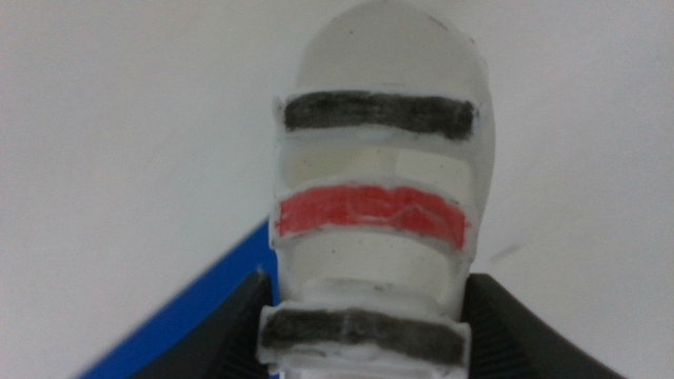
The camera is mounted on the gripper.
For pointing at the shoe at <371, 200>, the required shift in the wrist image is up.
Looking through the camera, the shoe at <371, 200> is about 8.8 centimeters away.
